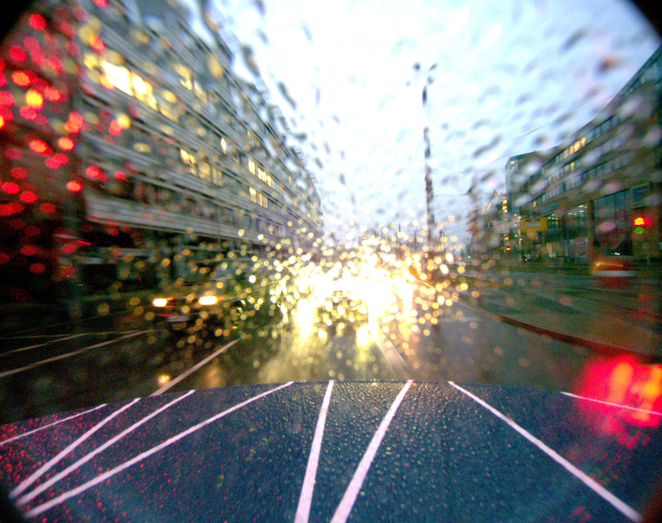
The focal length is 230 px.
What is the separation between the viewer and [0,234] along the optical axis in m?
13.4

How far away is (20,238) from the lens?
43.3 feet

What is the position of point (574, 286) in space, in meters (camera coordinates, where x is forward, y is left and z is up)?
(12.21, -12.69, -1.18)

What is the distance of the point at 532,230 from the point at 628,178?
42.6 feet

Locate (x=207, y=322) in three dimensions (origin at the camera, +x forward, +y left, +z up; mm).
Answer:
(5032, 2713, -1258)

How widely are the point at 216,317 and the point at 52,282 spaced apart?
1427 centimetres

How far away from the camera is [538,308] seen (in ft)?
23.5

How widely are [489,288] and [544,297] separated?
123 inches

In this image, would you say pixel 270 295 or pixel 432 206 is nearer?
pixel 270 295

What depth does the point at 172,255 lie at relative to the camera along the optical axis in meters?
17.3

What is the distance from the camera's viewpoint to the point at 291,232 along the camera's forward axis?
3914cm

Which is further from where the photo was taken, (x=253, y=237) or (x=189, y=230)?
(x=253, y=237)

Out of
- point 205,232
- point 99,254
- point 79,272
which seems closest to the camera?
point 79,272

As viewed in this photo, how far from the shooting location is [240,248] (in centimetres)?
2537

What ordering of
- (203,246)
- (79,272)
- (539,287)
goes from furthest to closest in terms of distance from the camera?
(203,246)
(539,287)
(79,272)

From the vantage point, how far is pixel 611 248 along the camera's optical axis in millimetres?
36217

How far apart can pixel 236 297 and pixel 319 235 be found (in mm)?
60675

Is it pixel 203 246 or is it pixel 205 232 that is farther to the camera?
pixel 203 246

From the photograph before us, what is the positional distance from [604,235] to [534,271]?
2750 cm

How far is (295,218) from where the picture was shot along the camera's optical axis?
4198 cm

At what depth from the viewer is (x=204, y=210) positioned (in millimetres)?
21726

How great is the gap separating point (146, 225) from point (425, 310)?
54.1 ft

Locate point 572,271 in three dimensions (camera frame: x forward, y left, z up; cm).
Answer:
(2114, -2187, -70)
